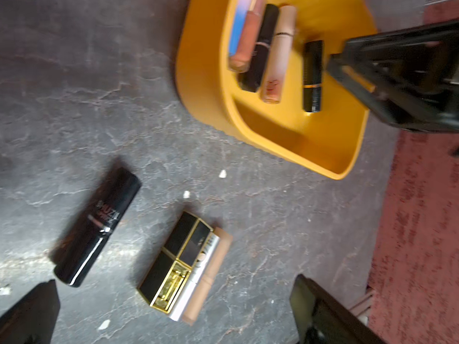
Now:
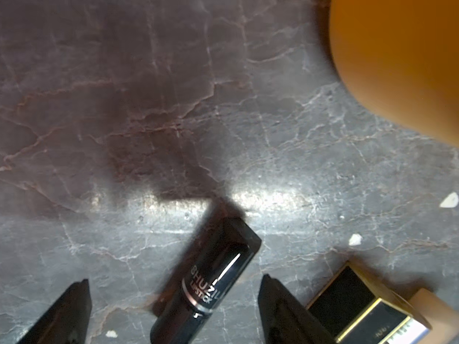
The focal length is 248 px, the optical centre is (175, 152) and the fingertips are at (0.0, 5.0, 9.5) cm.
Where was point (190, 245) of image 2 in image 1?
[93, 194]
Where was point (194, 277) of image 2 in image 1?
[100, 207]
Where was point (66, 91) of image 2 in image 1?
[22, 57]
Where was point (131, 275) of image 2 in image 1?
[40, 221]
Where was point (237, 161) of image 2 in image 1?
[129, 134]
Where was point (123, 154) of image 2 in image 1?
[56, 113]
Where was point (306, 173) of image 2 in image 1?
[164, 148]
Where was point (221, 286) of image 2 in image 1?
[120, 209]
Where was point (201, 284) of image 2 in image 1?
[106, 209]
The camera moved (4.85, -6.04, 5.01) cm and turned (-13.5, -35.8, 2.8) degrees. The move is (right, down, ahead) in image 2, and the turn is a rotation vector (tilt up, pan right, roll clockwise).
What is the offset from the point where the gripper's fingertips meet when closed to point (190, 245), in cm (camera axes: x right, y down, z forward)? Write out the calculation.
Match in image 1: (93, 194)
Lens distortion: small
Without the rotation = (93, 194) rotated by (13.5, 35.8, -2.8) degrees = (255, 133)
Shift in y = 133 - 245 = -112 px
Pixels from centre = 133 - 152 = -19 px
Depth = (focal length · move down - pixels from centre · move ahead) / shift = (248 · (-6.04) - (-19) · 5.01) / (-112) = (-1497.92 - (-95.19)) / (-112) = -1402.73 / (-112) = 12.5 cm
Right of the camera ≈ 0.8 cm
Down from the camera ≈ 4.4 cm
Offset = (right, down, depth) - fingertips = (0.8, 4.4, 12.5) - (0.0, 5.0, 9.5) = (0.8, -0.6, 3.0) cm
Is that point where the fingertips would close? no
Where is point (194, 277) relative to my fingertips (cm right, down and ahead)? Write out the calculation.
Match in image 1: (100, 207)
Lens distortion: small
Without the rotation = (100, 207) rotated by (13.5, 35.8, -2.8) degrees = (262, 146)
Shift in y = 146 - 277 = -131 px
Pixels from centre = 146 - 152 = -6 px
Depth = (focal length · move down - pixels from centre · move ahead) / shift = (248 · (-6.04) - (-6) · 5.01) / (-131) = (-1497.92 - (-30.06)) / (-131) = -1467.86 / (-131) = 11.2 cm
Right of the camera ≈ 0.9 cm
Down from the camera ≈ 5.3 cm
Offset = (right, down, depth) - fingertips = (0.9, 5.3, 11.2) - (0.0, 5.0, 9.5) = (0.9, 0.3, 1.7) cm
Is that point where the fingertips would close? maybe
